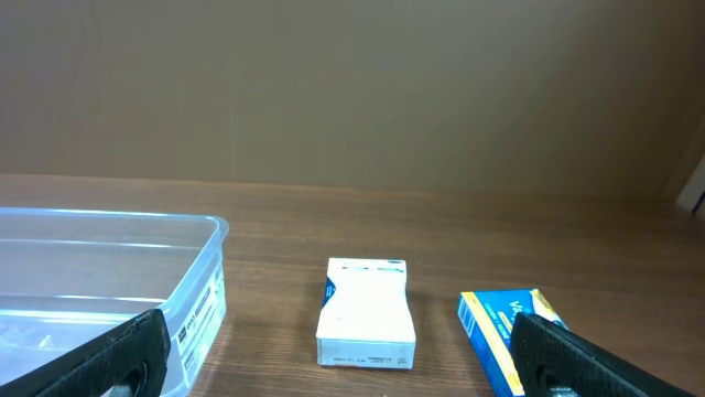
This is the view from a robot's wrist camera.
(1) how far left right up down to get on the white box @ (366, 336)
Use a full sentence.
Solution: Lining up the fingers on the white box means moving them 0.5 inches right and 5.8 inches down.
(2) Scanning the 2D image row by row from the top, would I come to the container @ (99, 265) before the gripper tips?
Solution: Yes.
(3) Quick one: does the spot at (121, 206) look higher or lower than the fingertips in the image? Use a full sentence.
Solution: The spot at (121, 206) is higher in the image.
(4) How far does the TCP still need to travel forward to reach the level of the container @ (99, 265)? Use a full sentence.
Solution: The axial distance from the jaws to the container @ (99, 265) is 8.5 inches.
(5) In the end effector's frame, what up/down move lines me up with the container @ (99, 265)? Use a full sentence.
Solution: In the gripper's own frame, the vertical correction needed to align with the container @ (99, 265) is 5.3 inches down.
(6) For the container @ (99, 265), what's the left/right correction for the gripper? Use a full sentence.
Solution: The lateral offset of the container @ (99, 265) from the gripper fingertips is 9.7 inches left.
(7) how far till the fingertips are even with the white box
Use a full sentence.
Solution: Projected onto the approach axis, the distance from the fingertips to the white box comes to 5.5 inches.
